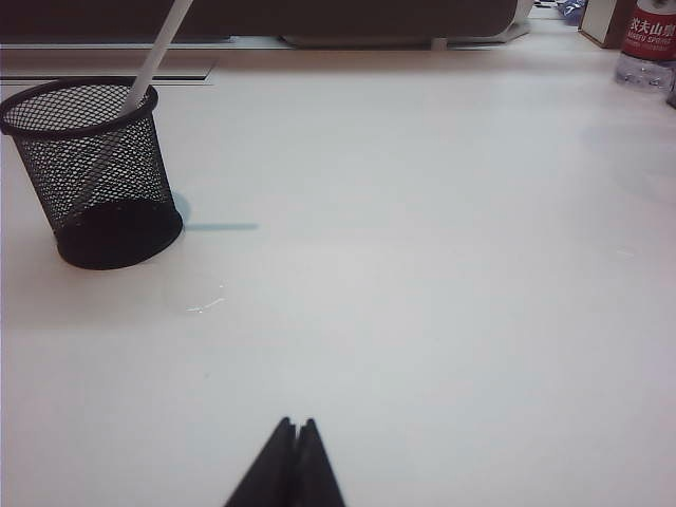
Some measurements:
Depth to the spot at (249, 295), please.
Answer: About 301 mm
What is the distance between the camera and the spot at (406, 173)?
Answer: About 428 mm
how far past the spot at (93, 418) is the spot at (288, 113), depth-wise
Answer: About 301 mm
Let me know the depth of the spot at (507, 32).
Answer: About 756 mm
Hey, which is nearer the camera, the spot at (602, 208) or the spot at (146, 69)?
Answer: The spot at (146, 69)
